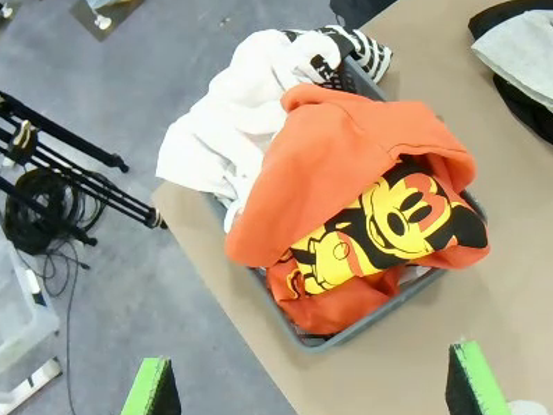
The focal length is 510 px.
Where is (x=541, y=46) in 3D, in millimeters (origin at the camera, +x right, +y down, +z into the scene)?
(329, -202, 547)

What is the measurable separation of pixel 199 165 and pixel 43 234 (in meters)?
1.528

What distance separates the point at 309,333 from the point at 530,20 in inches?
18.93

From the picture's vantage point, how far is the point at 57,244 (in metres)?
1.810

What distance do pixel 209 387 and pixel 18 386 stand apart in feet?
2.655

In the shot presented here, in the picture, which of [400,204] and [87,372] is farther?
[87,372]

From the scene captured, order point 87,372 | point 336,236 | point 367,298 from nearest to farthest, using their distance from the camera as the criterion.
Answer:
point 336,236 < point 367,298 < point 87,372

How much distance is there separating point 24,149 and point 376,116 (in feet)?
3.298

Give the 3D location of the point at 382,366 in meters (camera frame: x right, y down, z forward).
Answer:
(0.121, 0.185, 0.554)

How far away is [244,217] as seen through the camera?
0.465m

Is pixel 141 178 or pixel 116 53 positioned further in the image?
pixel 116 53

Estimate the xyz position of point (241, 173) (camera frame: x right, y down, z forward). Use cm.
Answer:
(-3.8, -3.7, 54.9)

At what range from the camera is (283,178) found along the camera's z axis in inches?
17.04

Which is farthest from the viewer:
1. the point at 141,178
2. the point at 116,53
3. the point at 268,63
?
the point at 116,53

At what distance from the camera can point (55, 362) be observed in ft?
5.365

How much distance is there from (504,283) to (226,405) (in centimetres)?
113.3

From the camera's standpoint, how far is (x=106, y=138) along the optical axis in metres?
1.900

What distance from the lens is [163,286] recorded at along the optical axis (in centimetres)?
163.6

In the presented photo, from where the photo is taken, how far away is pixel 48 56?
85.78 inches

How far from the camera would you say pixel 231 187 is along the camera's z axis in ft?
1.798

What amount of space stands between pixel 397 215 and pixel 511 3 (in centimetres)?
44.3

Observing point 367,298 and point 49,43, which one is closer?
point 367,298

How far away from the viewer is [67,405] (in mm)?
1590
